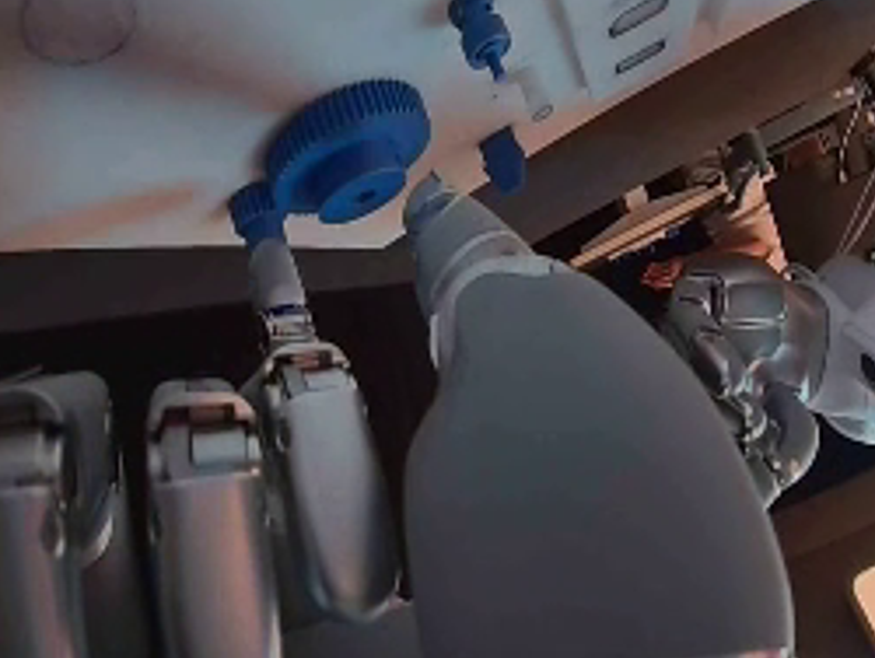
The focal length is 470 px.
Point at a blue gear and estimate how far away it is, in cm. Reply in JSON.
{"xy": [348, 152], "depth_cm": 14.6}
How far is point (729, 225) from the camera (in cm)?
144.3
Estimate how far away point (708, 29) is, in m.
0.180
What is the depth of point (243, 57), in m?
0.104
